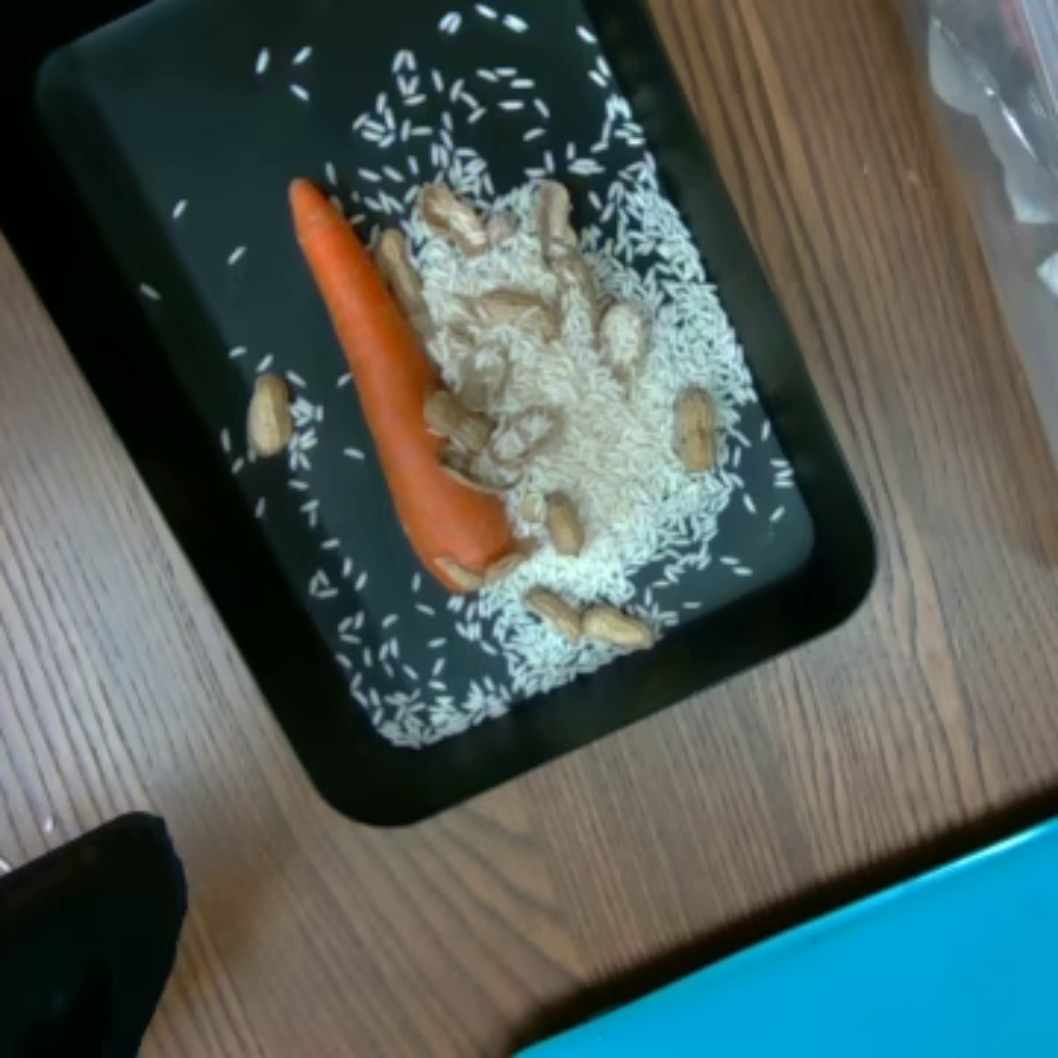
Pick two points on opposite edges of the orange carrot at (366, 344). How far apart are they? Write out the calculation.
True size ≈ 13.3 cm
Edges: (291, 193), (480, 572)
Size in the image = √((480 - 291)² + (572 - 193)²) = 424 px
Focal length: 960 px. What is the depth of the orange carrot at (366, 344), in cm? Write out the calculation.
Depth = focal length · true size / size in the image = 960 · 13.3 / 424 = 30.1 cm
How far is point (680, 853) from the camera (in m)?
0.34
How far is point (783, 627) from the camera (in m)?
0.33
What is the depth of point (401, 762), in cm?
33.3
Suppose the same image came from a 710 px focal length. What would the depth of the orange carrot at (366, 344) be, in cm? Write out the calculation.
Depth = focal length · true size / size in the image = 710 · 13.3 / 424 = 22.3 cm
